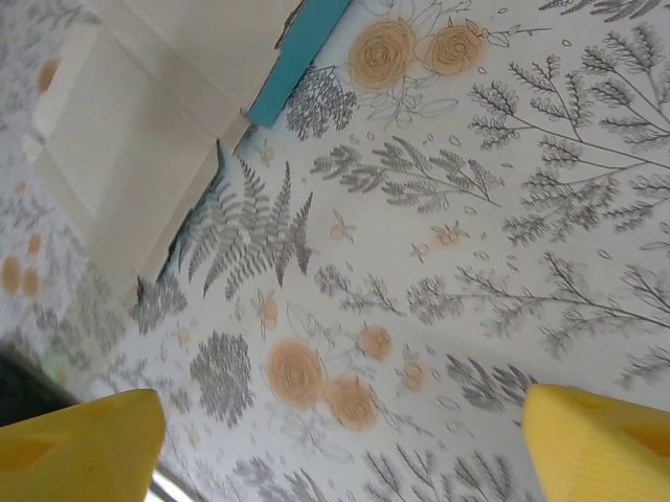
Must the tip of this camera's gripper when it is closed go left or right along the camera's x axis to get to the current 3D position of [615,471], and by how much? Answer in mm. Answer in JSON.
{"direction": "right", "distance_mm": 44}

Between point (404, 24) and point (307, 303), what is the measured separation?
16.8 centimetres

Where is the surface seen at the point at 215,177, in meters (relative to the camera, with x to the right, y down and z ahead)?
(-0.086, -0.052, 0.287)

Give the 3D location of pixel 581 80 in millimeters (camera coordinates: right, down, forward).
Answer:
(110, -77, 183)

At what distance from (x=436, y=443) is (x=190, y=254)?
204 mm

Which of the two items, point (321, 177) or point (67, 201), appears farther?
point (67, 201)

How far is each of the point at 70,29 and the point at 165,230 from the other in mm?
244

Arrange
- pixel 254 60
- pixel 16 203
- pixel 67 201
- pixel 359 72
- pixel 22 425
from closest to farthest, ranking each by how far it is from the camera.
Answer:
pixel 22 425 → pixel 359 72 → pixel 254 60 → pixel 67 201 → pixel 16 203

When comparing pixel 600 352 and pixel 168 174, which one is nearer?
pixel 600 352

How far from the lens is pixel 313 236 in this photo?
0.25 m

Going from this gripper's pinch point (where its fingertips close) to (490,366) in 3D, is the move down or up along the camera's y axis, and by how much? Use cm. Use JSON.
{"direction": "down", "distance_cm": 2.0}

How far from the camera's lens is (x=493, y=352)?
0.643 ft

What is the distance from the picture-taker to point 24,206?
1.353 ft

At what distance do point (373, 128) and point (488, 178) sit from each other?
71 mm

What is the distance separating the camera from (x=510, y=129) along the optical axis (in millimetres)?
197

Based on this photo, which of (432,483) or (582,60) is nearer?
(582,60)

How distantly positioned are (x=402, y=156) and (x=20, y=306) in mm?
416

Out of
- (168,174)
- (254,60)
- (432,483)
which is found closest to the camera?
(432,483)

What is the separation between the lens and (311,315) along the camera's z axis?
245 mm

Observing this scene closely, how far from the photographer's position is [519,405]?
0.19 m

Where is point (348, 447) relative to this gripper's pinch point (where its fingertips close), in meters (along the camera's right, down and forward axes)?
(0.004, 0.075, 0.137)

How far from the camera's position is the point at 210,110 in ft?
0.96

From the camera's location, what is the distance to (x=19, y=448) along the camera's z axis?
0.07m

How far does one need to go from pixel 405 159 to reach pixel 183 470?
0.26 m

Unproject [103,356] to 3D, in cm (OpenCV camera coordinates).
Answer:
(-19.7, 8.9, 34.0)

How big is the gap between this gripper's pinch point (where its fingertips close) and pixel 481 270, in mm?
130

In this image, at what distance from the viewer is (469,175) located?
205mm
